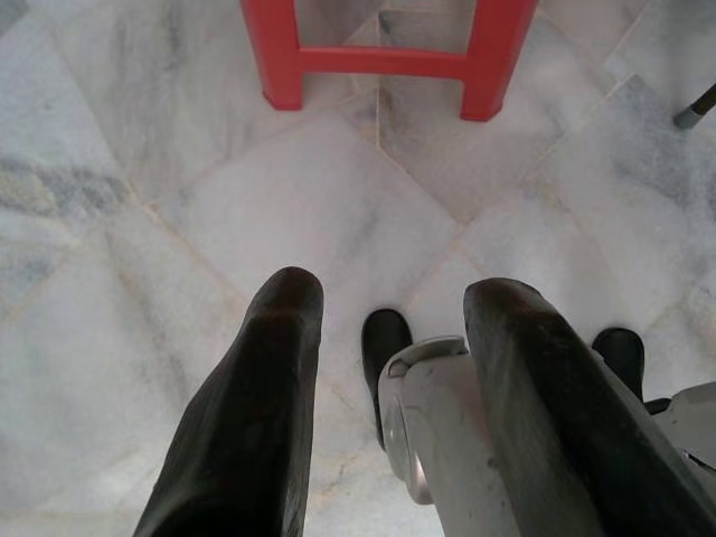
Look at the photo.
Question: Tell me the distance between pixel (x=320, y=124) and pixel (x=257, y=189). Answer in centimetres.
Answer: 13.1 cm

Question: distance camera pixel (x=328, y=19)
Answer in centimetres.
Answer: 68.0 cm

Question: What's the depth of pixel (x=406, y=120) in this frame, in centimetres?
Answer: 65.9 cm

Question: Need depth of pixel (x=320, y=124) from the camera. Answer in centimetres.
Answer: 66.2 cm

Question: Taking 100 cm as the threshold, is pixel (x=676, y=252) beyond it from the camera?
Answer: nope

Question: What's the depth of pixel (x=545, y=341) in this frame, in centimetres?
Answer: 7.1 cm

